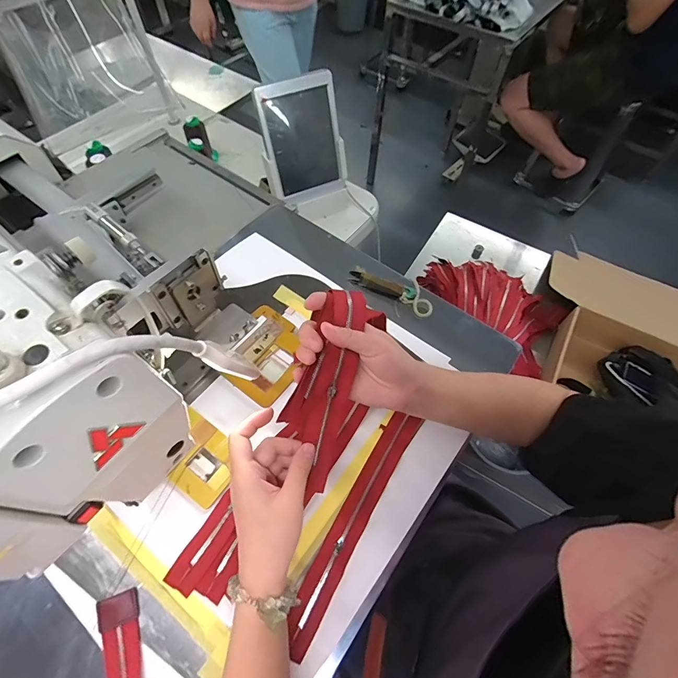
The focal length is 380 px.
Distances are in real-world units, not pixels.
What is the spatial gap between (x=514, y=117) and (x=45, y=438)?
2.100 m

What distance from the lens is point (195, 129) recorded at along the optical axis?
0.847 meters

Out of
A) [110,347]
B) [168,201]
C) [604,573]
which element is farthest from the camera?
[168,201]

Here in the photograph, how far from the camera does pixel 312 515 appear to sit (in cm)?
41.1

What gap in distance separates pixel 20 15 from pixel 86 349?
0.854 metres

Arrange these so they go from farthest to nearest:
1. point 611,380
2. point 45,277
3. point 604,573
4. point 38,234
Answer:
point 611,380 > point 38,234 > point 45,277 > point 604,573

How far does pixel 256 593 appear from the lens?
28.7cm

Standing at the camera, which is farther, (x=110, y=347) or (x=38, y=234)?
(x=38, y=234)

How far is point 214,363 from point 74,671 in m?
0.314

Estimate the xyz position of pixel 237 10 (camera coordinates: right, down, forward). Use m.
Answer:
(-0.377, -1.219, 1.405)

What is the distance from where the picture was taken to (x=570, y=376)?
31.00 inches

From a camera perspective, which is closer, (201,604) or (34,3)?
(201,604)

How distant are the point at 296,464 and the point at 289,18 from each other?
1804 millimetres

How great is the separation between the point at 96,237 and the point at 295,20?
5.123 feet

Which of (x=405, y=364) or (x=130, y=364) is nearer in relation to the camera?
(x=130, y=364)

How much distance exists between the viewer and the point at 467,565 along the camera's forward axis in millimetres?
428

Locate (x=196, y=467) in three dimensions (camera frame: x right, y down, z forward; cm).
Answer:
(-16.0, 14.4, 42.5)

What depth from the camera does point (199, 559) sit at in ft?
1.265

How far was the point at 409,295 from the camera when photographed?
0.550 metres

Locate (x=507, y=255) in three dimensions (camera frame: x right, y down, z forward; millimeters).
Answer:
(432, -214, 973)

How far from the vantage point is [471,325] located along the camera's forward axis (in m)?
0.542

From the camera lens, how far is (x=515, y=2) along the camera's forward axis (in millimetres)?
1361

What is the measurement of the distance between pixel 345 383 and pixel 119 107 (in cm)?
93.6
